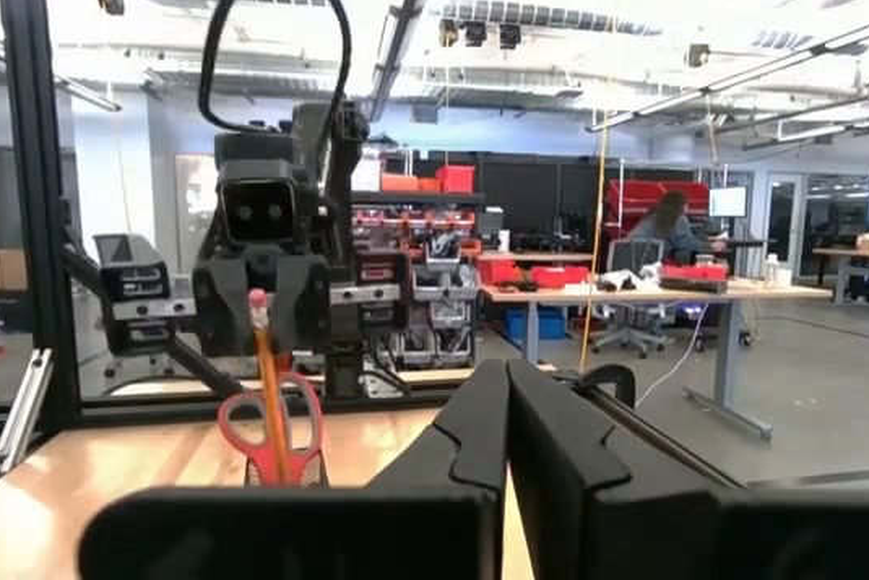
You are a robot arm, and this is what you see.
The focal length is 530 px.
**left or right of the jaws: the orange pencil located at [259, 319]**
Left.

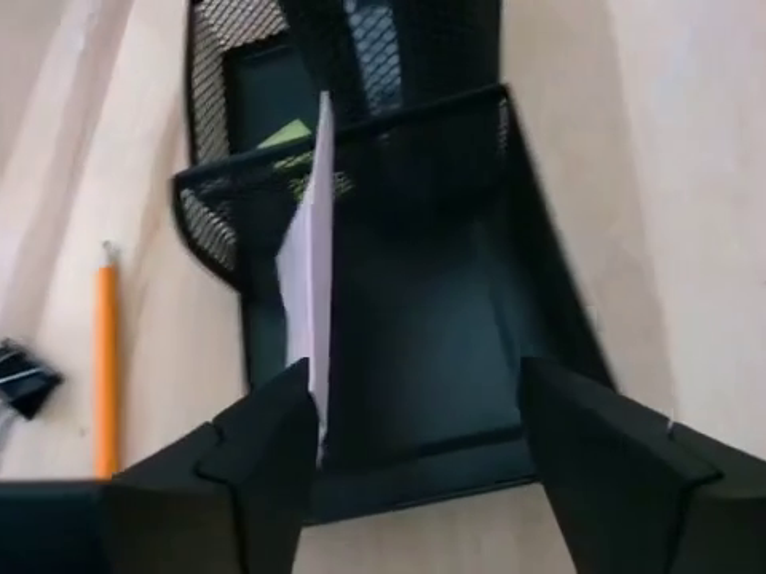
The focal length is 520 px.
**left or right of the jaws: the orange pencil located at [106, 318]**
Left.

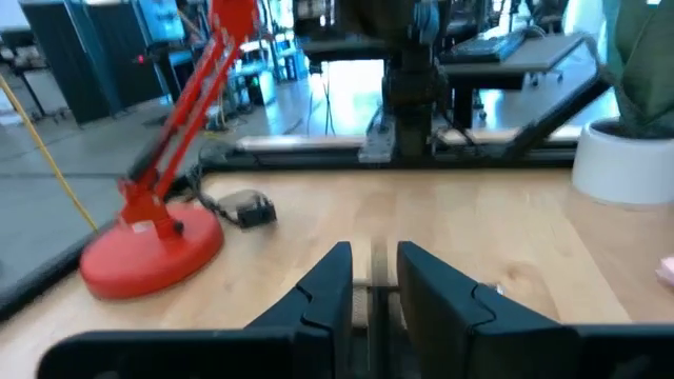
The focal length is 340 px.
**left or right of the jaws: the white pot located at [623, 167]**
Right.

